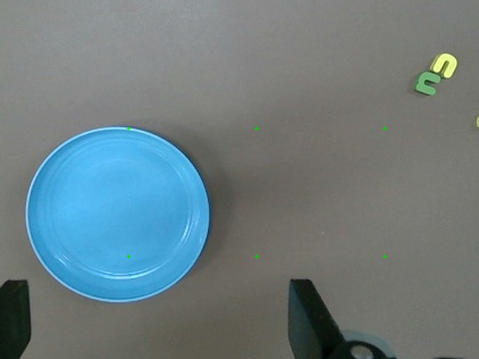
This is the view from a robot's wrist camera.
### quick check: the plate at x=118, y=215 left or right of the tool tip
left

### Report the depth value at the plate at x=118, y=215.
49.3 cm

